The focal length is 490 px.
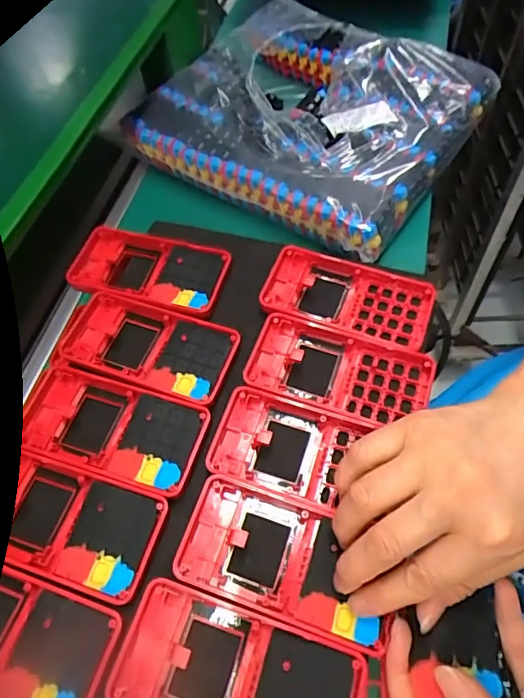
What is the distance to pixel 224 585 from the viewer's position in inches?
10.89

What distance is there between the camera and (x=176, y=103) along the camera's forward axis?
0.52 meters

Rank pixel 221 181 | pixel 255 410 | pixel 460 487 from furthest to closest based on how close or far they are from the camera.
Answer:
pixel 221 181, pixel 255 410, pixel 460 487

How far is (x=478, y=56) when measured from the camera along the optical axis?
2.965 feet

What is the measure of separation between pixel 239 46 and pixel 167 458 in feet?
1.62

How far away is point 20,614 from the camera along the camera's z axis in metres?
0.27

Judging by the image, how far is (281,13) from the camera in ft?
1.96

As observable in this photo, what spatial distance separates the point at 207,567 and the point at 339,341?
0.566 feet

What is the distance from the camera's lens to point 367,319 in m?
0.36

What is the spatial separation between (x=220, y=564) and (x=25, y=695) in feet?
0.38

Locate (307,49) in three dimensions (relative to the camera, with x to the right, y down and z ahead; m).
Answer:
(0.051, -0.340, 0.551)

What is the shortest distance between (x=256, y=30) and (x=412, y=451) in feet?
1.85

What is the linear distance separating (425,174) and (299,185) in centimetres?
11.6

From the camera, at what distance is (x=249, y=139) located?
1.540ft

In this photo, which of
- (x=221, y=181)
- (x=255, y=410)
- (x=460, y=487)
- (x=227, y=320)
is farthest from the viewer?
(x=221, y=181)

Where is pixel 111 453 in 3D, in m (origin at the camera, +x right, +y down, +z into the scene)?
(-0.098, 0.068, 0.317)

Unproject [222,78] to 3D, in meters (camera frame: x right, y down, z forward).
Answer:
(-0.045, -0.311, 0.559)

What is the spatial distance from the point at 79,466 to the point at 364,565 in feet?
0.60

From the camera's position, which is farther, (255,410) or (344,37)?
(344,37)

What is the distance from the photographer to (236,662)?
25.8 centimetres

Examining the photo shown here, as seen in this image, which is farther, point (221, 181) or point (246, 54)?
point (246, 54)

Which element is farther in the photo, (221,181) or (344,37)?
(344,37)

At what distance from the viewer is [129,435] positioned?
1.048ft
